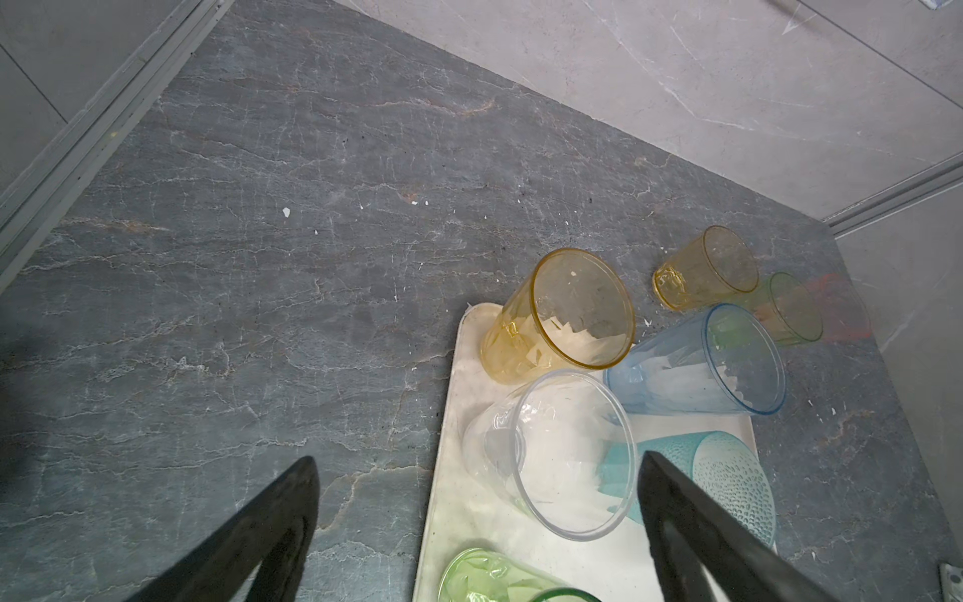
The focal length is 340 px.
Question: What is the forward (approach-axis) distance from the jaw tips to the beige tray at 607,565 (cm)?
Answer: I'd say 10.6 cm.

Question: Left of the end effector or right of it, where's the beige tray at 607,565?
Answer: Confirmed: right.

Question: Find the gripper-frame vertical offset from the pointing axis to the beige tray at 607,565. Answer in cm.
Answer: Move the gripper 26.4 cm down.

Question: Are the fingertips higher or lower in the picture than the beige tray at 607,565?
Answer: In the picture, the fingertips appear higher than the beige tray at 607,565.

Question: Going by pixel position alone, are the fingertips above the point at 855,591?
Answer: Yes.

